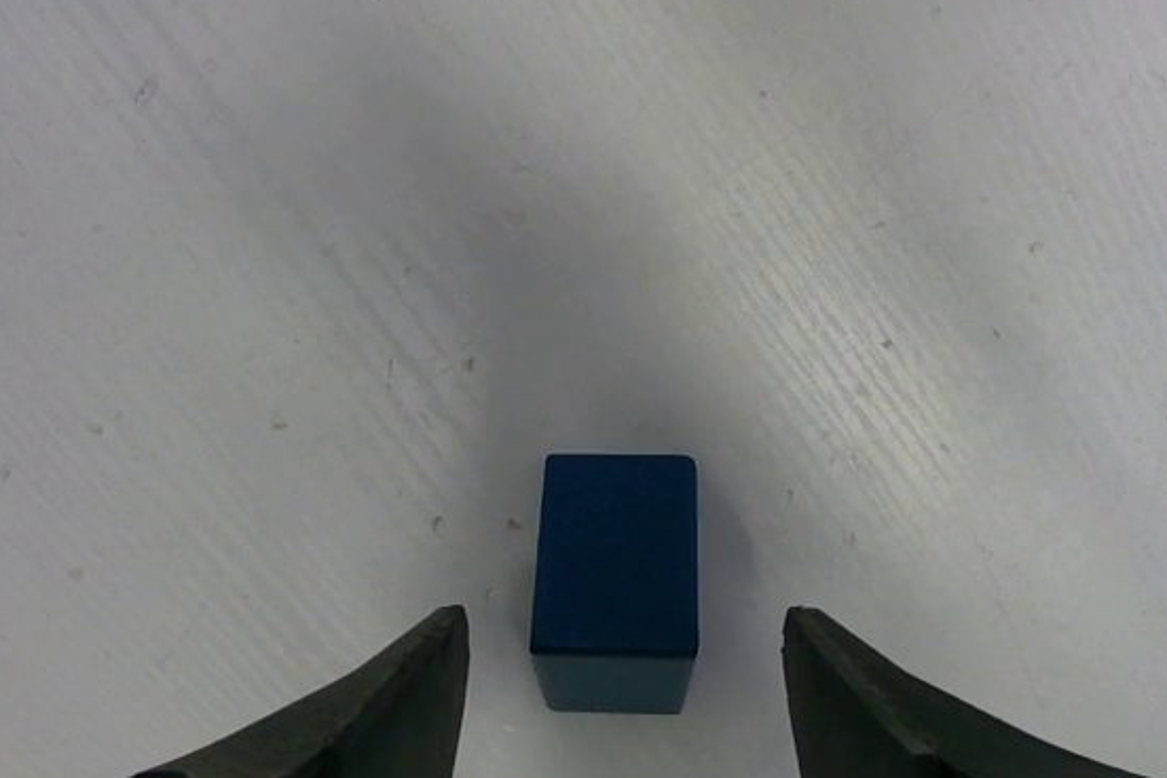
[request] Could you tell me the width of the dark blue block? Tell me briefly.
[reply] The dark blue block measures 28 mm across.
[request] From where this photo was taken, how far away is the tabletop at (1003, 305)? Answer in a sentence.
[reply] The distance from the camera to the tabletop is 143 mm.
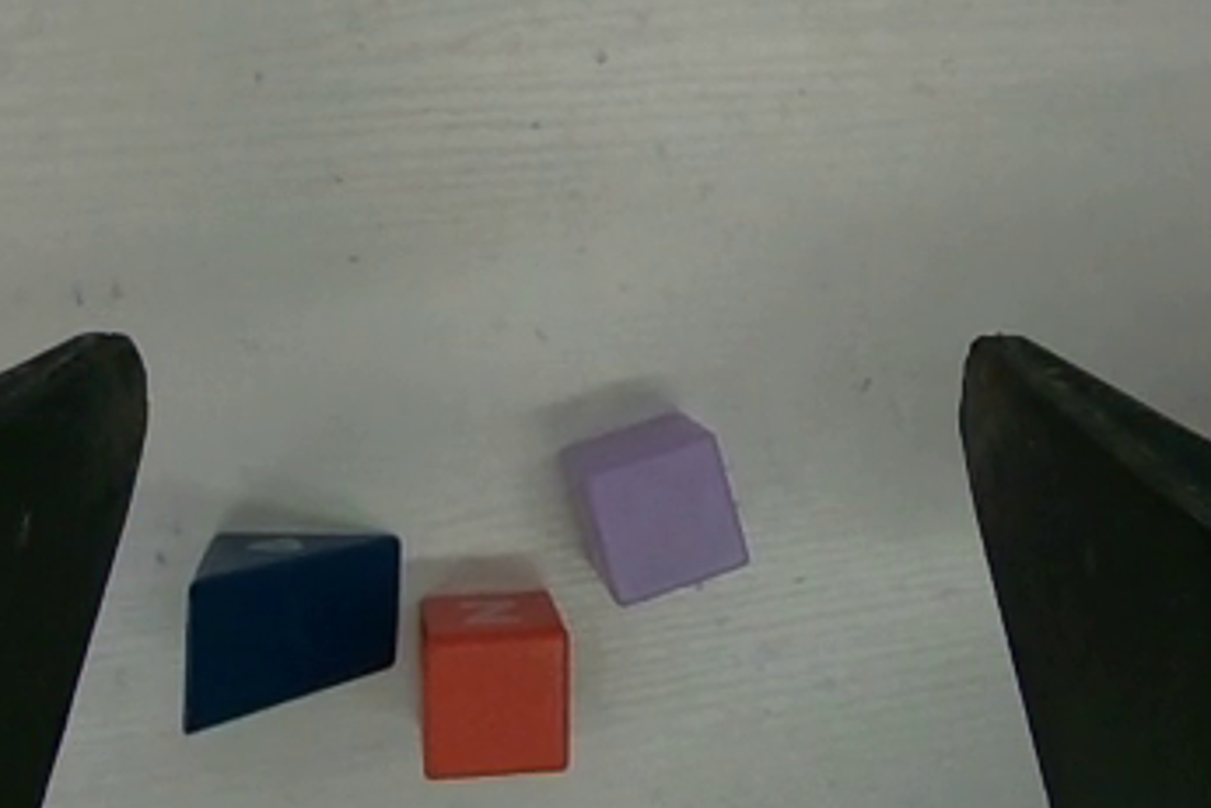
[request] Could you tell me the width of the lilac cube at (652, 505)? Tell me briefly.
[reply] The lilac cube at (652, 505) measures 34 mm across.
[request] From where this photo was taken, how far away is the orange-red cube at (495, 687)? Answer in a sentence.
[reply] The distance from the camera to the orange-red cube at (495, 687) is 276 mm.
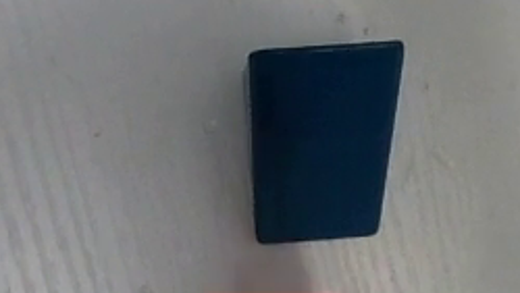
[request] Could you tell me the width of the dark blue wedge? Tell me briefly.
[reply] The dark blue wedge measures 30 mm across.
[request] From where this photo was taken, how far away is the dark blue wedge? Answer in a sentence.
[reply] The distance from the camera to the dark blue wedge is 173 mm.
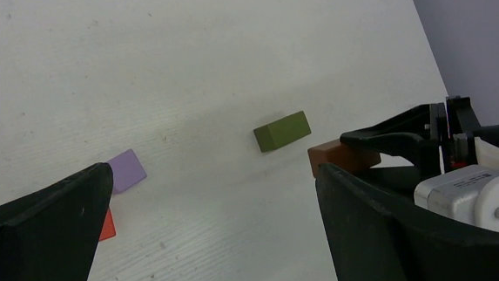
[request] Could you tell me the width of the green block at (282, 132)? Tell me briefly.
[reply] The green block at (282, 132) measures 30 mm across.
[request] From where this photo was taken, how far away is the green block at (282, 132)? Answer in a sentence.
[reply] The distance from the camera to the green block at (282, 132) is 402 mm.
